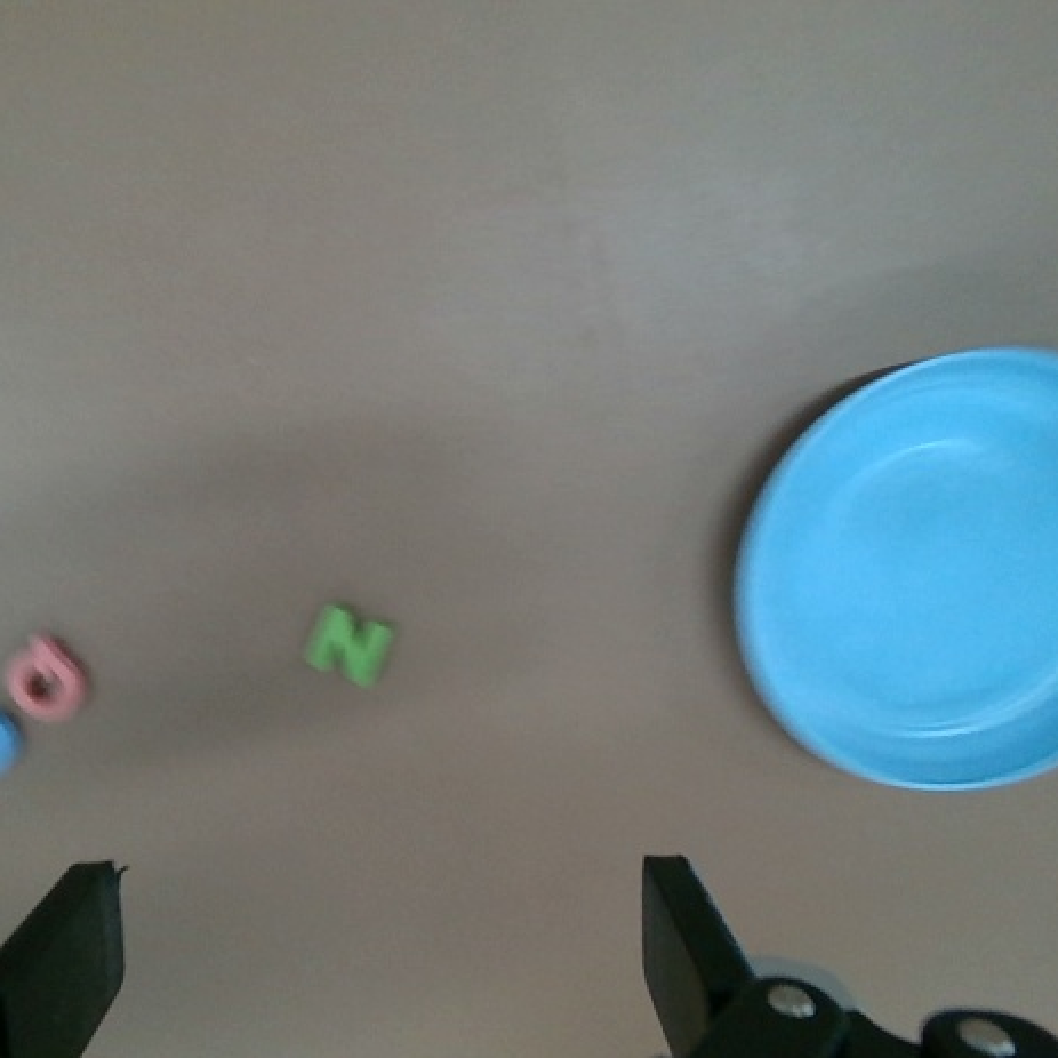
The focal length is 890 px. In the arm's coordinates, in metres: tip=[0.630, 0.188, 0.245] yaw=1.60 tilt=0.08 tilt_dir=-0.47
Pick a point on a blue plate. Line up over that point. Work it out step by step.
Blue plate: pixel (947, 574)
Going straight down, the gripper lands at: (432, 580)
Offset right in the image ≈ 0.234 m
Offset up in the image ≈ 0.002 m
Image right, in the arm's axes = (cos(yaw), sin(yaw)) = (cos(1.60), sin(1.60)) = (-0.029, 1.000)
Image up, in the arm's axes = (-sin(yaw), cos(yaw)) = (-1.000, -0.029)
Move = offset right × image right + offset up × image up = 0.234 × (-0.029, 1.000) + 0.002 × (-1.000, -0.029) = (-0.009, 0.234) m
New position = tip + move = (0.630, 0.188) + (-0.009, 0.234) = (0.621, 0.422) m
Distance to move = √((-0.009)² + 0.234²) = 0.234 m
Lined up to begin with (within 0.02 m)? 0.234 ≥ 0.02, so no
